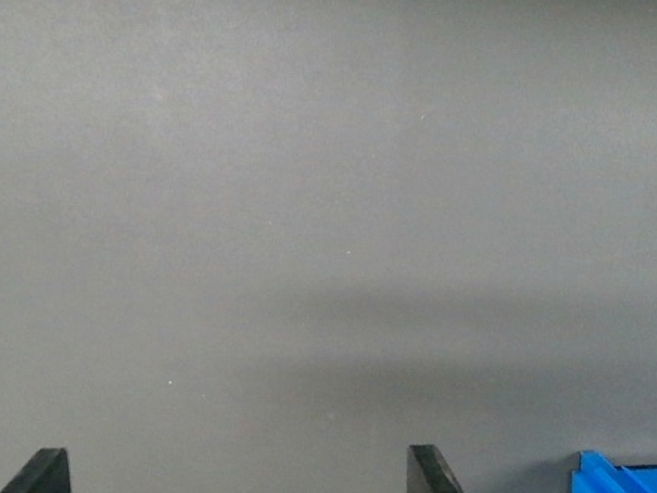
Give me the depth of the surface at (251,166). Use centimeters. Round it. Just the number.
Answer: 52
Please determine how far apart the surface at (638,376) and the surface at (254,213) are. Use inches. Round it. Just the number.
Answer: 16
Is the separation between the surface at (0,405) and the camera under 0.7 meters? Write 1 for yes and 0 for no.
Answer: 1
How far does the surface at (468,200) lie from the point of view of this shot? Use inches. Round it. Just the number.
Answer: 21
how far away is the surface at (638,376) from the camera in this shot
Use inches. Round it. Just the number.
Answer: 23
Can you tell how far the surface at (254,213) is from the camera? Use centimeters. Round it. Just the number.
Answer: 52
